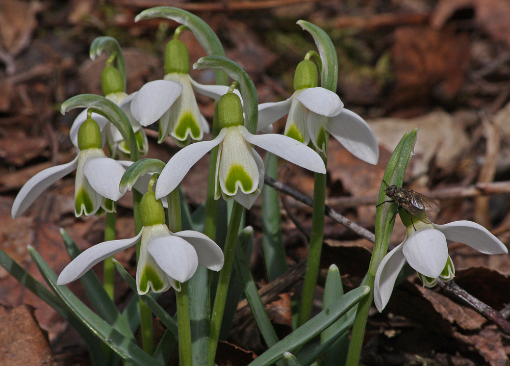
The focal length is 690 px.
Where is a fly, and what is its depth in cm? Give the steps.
Location: (411, 203)
Edges: (382, 181), (437, 211)
Size in pixels = √((437 − 382)² + (211 − 181)²) = 63 px
Physical size ≈ 1.1 cm
Depth = focal length × physical size ÷ size in pixels = 690 × 1.1 ÷ 63 = 12.0 cm
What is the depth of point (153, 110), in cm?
12.6
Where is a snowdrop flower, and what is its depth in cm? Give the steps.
Location: (236, 157)
Edges: (161, 171), (316, 153)
Size in pixels = √((316 − 161)² + (171 − 153)²) = 156 px
Physical size ≈ 2.7 cm
Depth = focal length × physical size ÷ size in pixels = 690 × 2.7 ÷ 156 = 11.9 cm
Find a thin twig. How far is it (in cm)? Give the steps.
Location: (328, 209)
Edges: (265, 177), (374, 238)
Size in pixels = √((374 − 265)² + (238 − 177)²) = 125 px
Physical size ≈ 2.8 cm
Depth = focal length × physical size ÷ size in pixels = 690 × 2.8 ÷ 125 = 15.5 cm
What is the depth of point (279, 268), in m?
0.16
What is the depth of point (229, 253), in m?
0.13
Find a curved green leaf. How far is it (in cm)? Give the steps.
Location: (99, 293)
Edges: (60, 229), (133, 341)
Size in pixels = √((133 − 60)² + (341 − 229)²) = 134 px
Physical size ≈ 2.9 cm
Depth = focal length × physical size ÷ size in pixels = 690 × 2.9 ÷ 134 = 14.9 cm
